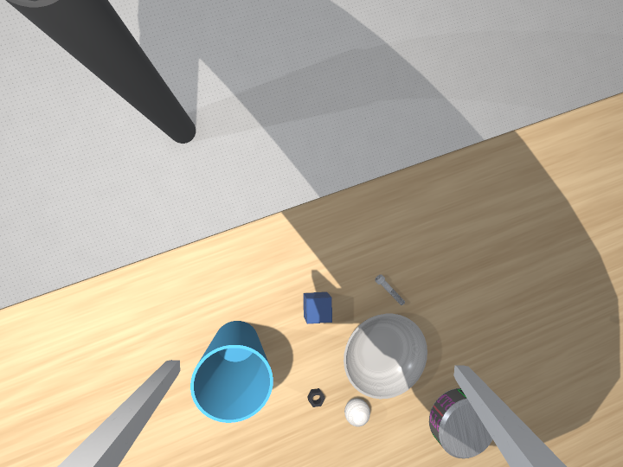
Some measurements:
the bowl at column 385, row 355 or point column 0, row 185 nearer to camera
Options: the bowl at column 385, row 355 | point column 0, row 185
the bowl at column 385, row 355
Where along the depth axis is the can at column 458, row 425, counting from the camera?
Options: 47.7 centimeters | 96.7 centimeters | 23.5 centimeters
47.7 centimeters
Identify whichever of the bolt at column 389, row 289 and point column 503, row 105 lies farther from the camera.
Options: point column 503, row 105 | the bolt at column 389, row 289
point column 503, row 105
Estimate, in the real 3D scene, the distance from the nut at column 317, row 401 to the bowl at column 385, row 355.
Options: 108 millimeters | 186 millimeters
108 millimeters
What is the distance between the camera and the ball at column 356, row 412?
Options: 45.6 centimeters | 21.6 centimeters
45.6 centimeters
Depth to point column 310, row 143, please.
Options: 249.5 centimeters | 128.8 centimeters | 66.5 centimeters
128.8 centimeters
